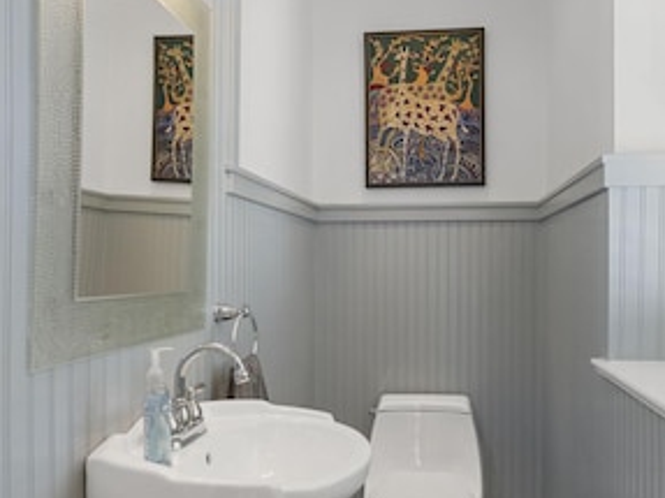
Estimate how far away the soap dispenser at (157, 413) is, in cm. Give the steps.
Edges: (156, 348), (158, 464)
True size ≈ 20.6 cm
Size in pixels = √((158 − 156)² + (464 − 348)²) = 116 px
Focal length ≈ 600 px
Distance = focal length × true size / size in pixels = 600 × 20.6 / 116 = 106.6 cm
